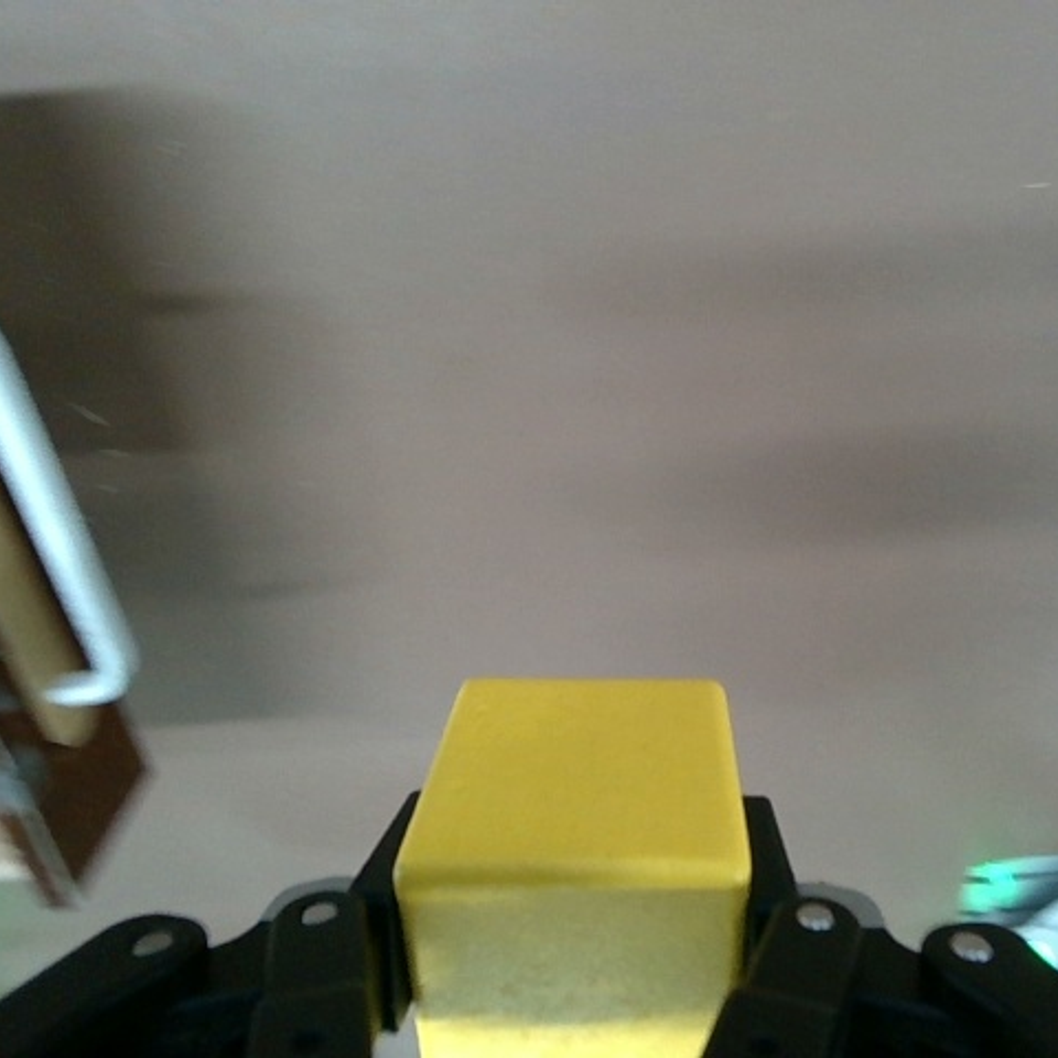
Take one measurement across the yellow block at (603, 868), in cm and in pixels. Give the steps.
Real span ≈ 4.8 cm
Opposite edges: (397, 868), (748, 868)
Apparent span = 748 − 397 = 351 px
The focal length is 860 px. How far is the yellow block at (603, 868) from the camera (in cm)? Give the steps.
Distance = focal length × real span ÷ apparent span = 860 × 4.8 ÷ 351 = 11.8 cm
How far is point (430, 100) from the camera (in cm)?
38.7
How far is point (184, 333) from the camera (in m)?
0.433
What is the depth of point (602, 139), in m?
0.397
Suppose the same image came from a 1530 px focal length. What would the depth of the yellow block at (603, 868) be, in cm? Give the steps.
Distance = focal length × real span ÷ apparent span = 1530 × 4.8 ÷ 351 = 20.9 cm
